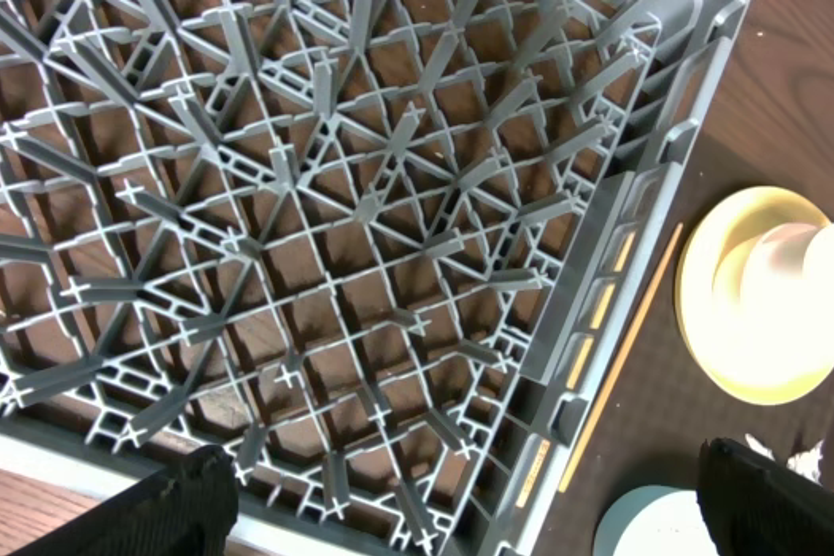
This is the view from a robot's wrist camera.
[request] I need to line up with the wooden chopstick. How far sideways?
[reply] 17.5 cm to the right.
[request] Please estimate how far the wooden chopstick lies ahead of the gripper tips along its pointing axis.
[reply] Approx. 33.0 cm.
